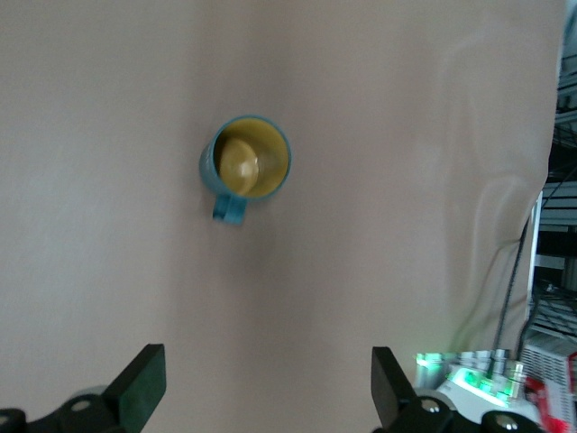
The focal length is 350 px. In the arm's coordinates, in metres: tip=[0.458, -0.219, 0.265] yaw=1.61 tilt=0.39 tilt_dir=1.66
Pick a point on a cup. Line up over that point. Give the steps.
Cup: at (245, 162)
Where the gripper would land: (195, 260)
Offset right in the image ≈ 0.066 m
Offset up in the image ≈ 0.116 m
Image right, in the arm's axes = (cos(yaw), sin(yaw)) = (cos(1.61), sin(1.61)) = (-0.039, 0.999)
Image up, in the arm's axes = (-sin(yaw), cos(yaw)) = (-0.999, -0.039)
Move = offset right × image right + offset up × image up = 0.066 × (-0.039, 0.999) + 0.116 × (-0.999, -0.039) = (-0.118, 0.061) m
Goal = tip + move = (0.458, -0.219) + (-0.118, 0.061) = (0.340, -0.158) m
Distance to move = √((-0.118)² + 0.061²) = 0.133 m
Lined up to begin with (within 0.02 m)? 0.133 ≥ 0.02, so no
